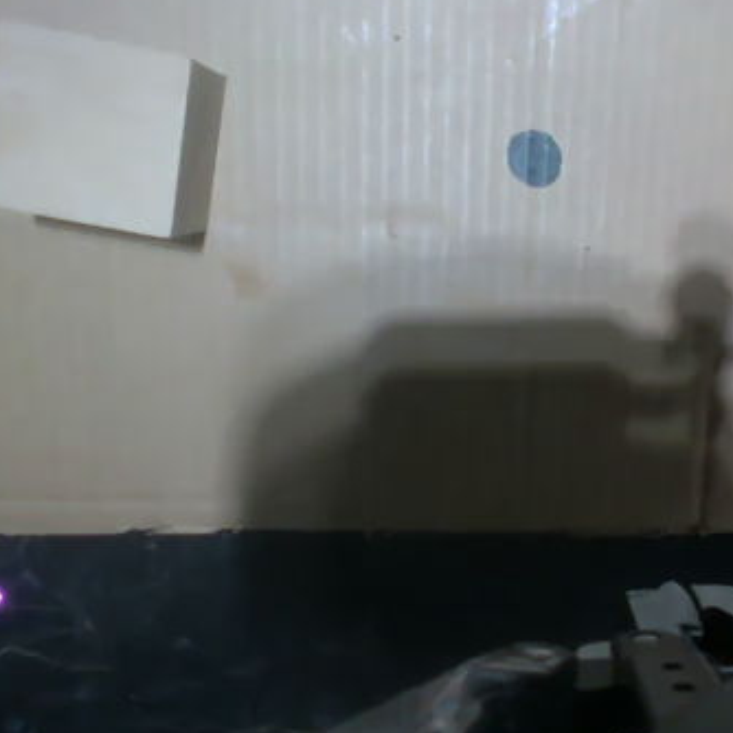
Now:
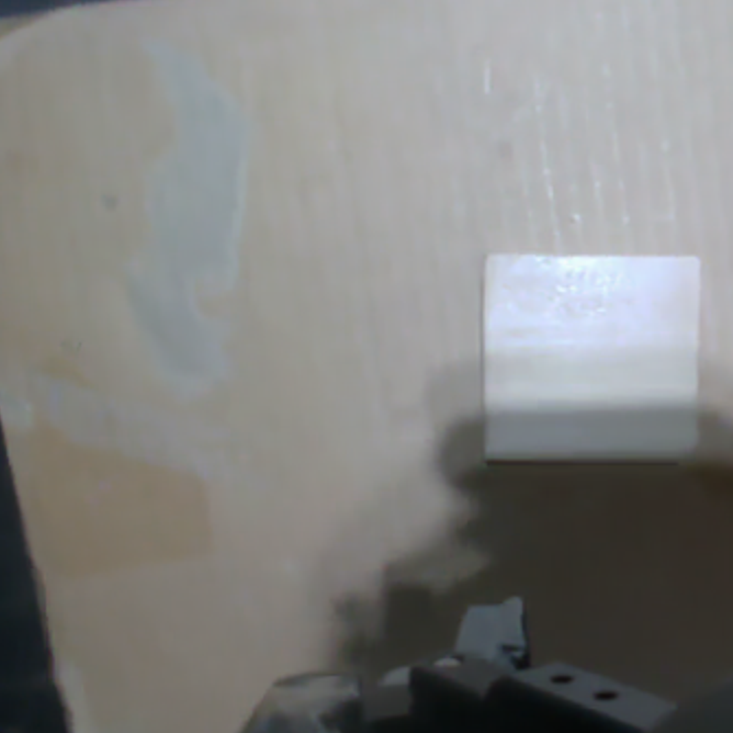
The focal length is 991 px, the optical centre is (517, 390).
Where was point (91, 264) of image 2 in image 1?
out of view
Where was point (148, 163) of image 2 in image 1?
out of view
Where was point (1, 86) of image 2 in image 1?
out of view
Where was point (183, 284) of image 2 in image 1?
out of view
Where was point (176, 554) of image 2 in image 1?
out of view
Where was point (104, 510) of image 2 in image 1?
out of view
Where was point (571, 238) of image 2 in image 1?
[137, 38]
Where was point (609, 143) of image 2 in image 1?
out of view
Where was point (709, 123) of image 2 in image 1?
out of view
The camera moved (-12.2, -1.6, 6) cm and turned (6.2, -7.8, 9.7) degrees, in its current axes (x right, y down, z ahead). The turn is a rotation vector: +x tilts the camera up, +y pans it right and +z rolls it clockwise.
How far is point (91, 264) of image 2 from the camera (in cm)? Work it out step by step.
Match in image 1: out of view, so can't triangulate
Depth ≈ 33.2 cm
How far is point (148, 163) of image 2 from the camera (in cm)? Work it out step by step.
Match in image 1: out of view, so can't triangulate
Depth ≈ 32.9 cm
